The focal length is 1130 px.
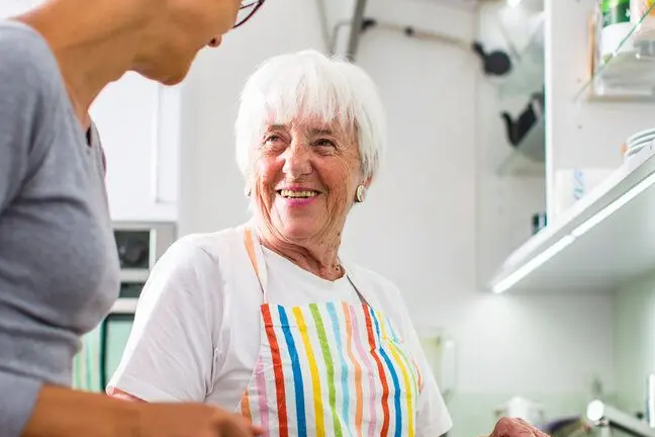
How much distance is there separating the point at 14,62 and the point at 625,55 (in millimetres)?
1330

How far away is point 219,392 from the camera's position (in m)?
1.43

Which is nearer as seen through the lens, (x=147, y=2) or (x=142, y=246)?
(x=147, y=2)

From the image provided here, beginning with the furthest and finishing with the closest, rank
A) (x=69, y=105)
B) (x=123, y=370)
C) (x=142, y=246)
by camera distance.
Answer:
(x=142, y=246) > (x=123, y=370) > (x=69, y=105)

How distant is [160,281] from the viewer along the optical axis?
143 cm

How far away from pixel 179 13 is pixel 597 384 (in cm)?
233

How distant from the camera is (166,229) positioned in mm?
2741

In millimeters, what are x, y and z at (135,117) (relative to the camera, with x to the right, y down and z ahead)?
(-471, -247, 2814)

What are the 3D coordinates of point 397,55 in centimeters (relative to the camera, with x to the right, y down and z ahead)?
(19, -45, 313)

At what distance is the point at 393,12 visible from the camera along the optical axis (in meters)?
3.15

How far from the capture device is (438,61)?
3132 mm

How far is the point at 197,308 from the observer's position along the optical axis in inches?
56.1

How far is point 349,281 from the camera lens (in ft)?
5.44

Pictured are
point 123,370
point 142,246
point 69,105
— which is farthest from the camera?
point 142,246

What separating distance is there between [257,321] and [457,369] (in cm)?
160

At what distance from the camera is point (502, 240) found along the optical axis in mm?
3044

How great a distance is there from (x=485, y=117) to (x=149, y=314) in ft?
6.12

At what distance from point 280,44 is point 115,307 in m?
0.92

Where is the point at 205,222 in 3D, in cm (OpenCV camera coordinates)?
(-32, 1, 301)

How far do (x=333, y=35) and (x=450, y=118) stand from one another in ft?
1.28

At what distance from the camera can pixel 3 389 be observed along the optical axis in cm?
67

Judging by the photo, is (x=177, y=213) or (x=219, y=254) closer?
(x=219, y=254)
